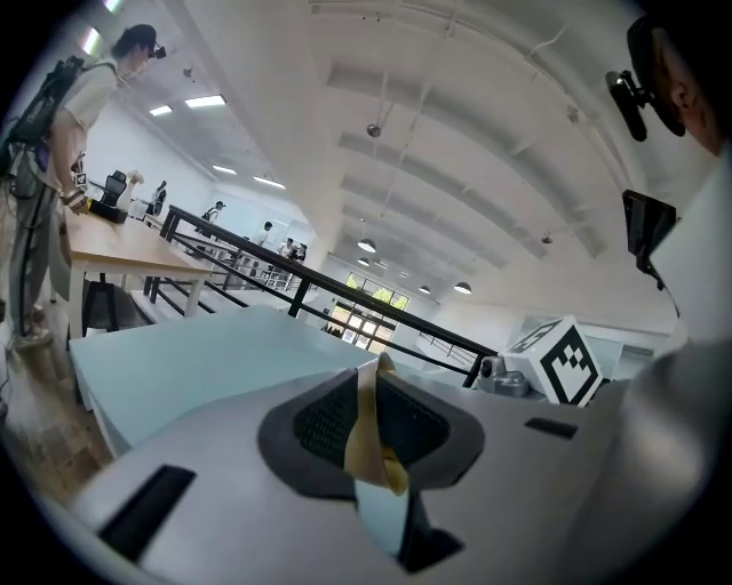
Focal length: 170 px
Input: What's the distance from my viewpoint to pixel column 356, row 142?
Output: 2.67 m
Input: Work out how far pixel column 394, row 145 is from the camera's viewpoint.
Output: 2.50 m
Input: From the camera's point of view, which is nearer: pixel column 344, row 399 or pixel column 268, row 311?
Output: pixel column 344, row 399
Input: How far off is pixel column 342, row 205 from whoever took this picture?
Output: 4.77 m
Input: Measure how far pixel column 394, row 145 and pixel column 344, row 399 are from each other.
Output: 3.58 m
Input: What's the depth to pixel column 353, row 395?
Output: 0.09 m
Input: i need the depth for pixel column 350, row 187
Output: 3.99 m
